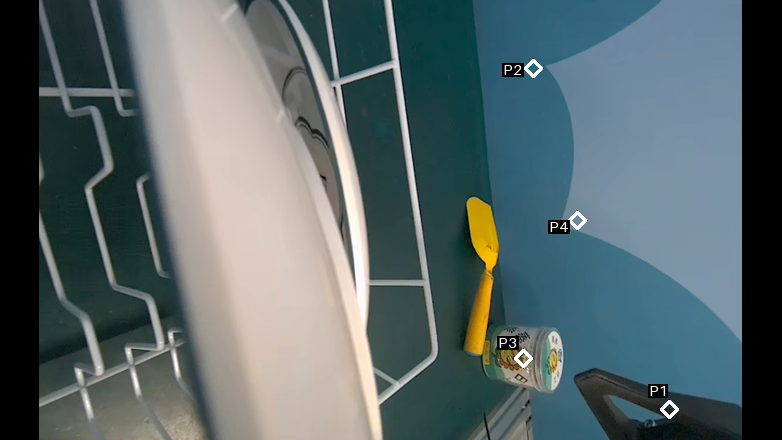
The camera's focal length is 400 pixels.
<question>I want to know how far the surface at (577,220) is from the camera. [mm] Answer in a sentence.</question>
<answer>The image puts the surface at (577,220) at a depth of 609 mm.</answer>
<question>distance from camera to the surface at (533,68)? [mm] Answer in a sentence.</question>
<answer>Along the camera's viewing axis, the surface at (533,68) is 605 mm out.</answer>
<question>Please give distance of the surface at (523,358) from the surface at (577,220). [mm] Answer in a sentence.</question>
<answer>Going straight from the surface at (523,358) to the surface at (577,220) covers 208 mm.</answer>
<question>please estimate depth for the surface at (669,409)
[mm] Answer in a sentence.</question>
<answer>The surface at (669,409) lies at roughly 200 mm from the camera.</answer>
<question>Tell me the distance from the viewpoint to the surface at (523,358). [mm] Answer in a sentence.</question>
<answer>In camera coordinates, the surface at (523,358) has a depth of 546 mm.</answer>
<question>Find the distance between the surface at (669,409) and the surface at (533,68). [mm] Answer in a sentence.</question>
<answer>A string stretched from the surface at (669,409) to the surface at (533,68) would measure 501 mm.</answer>
